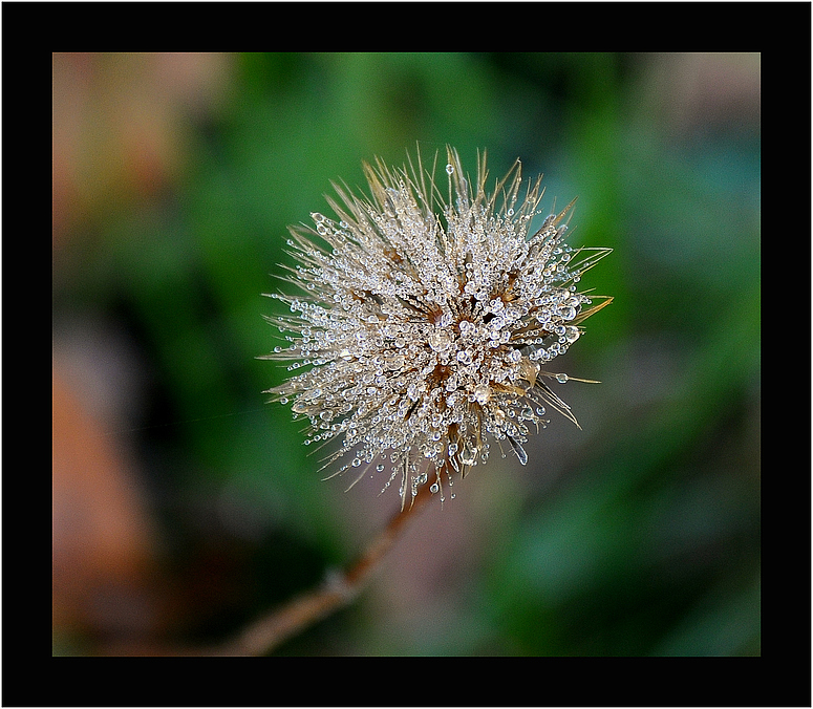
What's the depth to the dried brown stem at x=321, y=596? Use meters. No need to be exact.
Roughly 0.07 meters.

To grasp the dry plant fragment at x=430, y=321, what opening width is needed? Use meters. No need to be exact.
Just about 0.02 meters.

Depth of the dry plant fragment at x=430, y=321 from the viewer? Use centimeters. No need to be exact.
I'd estimate 6 centimeters.

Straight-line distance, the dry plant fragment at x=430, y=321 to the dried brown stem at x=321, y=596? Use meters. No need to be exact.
Best guess: 0.03 meters.

